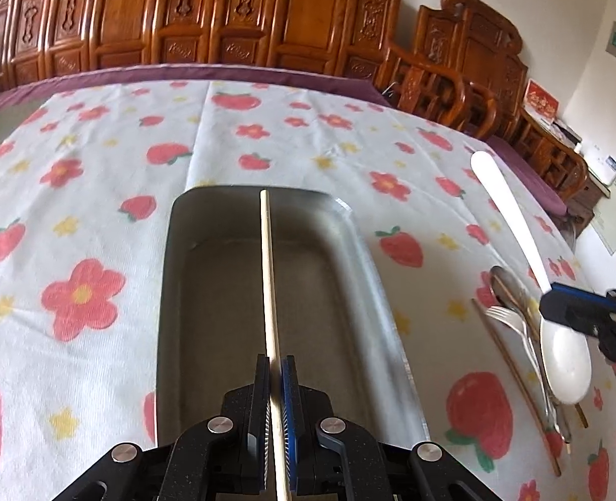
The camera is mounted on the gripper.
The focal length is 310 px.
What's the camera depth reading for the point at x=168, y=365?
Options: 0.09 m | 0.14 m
0.14 m
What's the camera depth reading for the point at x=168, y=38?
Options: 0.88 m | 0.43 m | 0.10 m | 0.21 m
0.88 m
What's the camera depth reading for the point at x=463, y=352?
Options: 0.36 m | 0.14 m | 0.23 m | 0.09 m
0.23 m
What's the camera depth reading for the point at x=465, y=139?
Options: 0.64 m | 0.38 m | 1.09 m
0.64 m
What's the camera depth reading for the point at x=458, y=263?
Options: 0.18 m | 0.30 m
0.30 m
